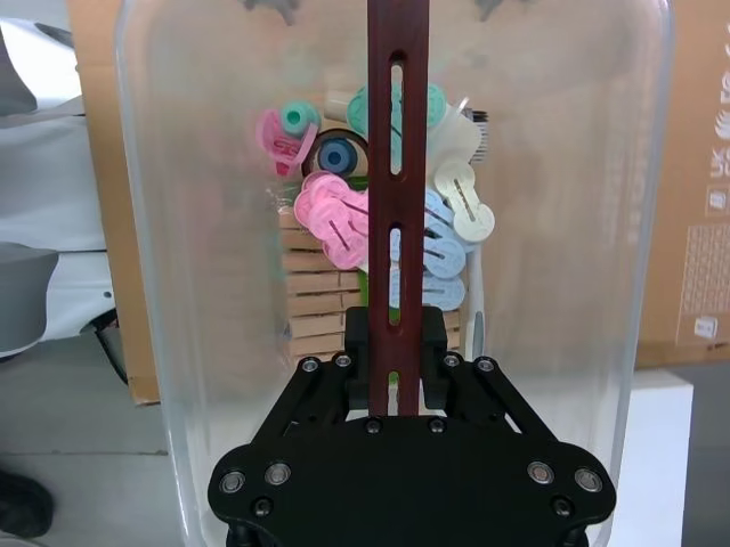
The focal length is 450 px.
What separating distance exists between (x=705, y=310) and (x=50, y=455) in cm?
122.9

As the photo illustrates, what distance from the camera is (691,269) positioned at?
1.457 ft

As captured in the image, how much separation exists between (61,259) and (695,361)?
734mm

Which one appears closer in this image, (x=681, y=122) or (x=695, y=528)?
(x=681, y=122)

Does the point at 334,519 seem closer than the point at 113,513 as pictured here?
Yes

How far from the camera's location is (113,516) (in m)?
1.020

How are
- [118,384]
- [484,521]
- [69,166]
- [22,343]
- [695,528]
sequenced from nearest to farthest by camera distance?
[484,521] → [22,343] → [69,166] → [118,384] → [695,528]

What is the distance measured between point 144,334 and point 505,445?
40.1 centimetres

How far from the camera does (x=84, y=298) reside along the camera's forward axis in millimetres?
659

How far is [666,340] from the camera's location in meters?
0.460

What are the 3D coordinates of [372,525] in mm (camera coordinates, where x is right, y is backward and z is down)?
(2, -97, 55)

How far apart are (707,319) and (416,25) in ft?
1.573

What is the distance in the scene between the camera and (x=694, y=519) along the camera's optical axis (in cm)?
112.7

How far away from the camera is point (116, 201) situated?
1.323 feet

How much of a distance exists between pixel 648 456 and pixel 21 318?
60.5 cm

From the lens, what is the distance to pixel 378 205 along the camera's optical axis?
154 mm

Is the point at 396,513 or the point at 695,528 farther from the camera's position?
the point at 695,528

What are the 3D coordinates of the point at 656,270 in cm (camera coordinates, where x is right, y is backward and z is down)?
(29.3, -44.3, -0.4)

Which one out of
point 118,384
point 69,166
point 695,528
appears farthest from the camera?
point 695,528

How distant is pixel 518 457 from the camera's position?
0.111m

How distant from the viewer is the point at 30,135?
0.479m

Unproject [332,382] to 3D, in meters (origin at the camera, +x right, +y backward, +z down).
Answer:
(-0.010, -0.150, 0.036)

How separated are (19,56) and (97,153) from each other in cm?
20.1
